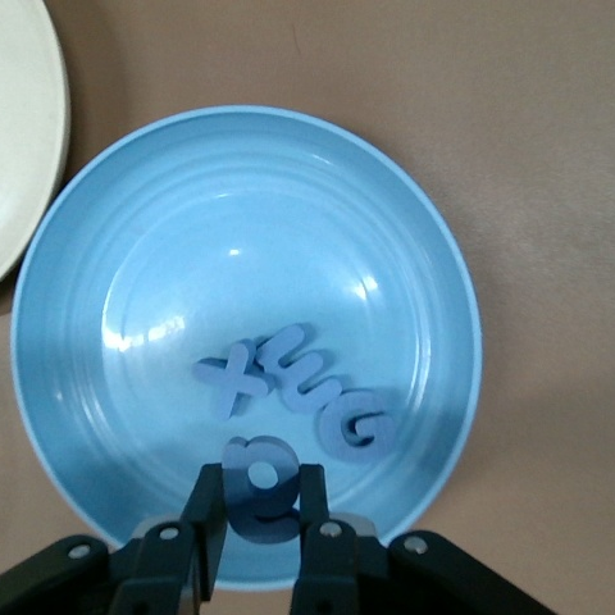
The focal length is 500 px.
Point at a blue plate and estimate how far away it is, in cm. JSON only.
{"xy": [228, 224], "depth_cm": 22.3}
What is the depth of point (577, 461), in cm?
20.8
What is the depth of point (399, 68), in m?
0.214
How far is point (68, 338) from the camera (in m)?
0.227
